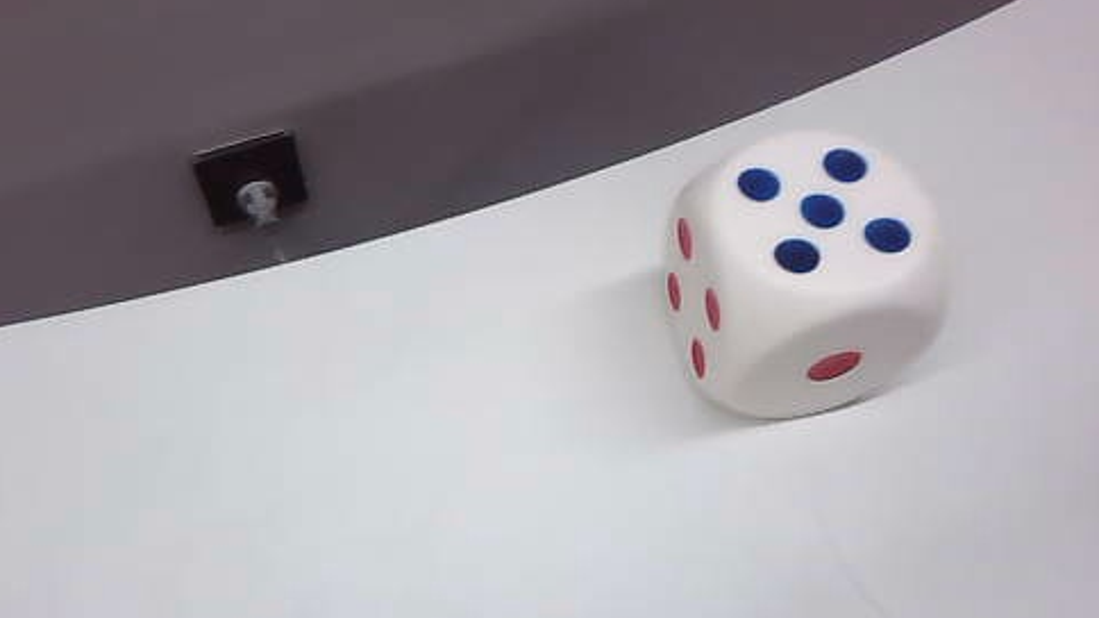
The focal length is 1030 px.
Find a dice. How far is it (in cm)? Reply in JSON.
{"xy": [807, 266], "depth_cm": 35.9}
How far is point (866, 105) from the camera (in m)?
0.51
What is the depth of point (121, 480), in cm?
41.7
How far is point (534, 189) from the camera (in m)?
1.07
